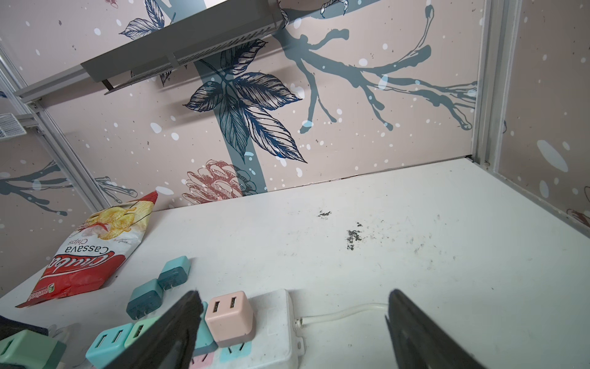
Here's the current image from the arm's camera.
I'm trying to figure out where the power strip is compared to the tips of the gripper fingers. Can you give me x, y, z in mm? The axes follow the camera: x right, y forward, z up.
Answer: (-18, 122, -114)
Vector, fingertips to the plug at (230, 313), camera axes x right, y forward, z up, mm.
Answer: (-64, 117, -76)
